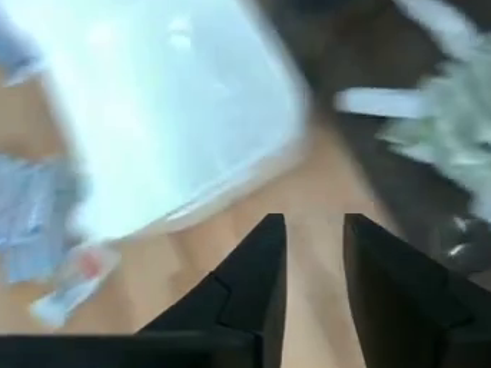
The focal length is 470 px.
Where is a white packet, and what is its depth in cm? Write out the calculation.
Pixel: (92, 261)
Edges: (61, 272), (90, 296)
Size in the image = sqrt((90 - 61)^2 + (296 - 272)^2) = 38 px
Physical size ≈ 2.8 cm
Depth = focal length * physical size / size in the image = 470 * 2.8 / 38 = 34.6 cm
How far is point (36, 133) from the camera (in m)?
0.36
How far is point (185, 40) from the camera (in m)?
0.34
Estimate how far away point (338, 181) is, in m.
0.30
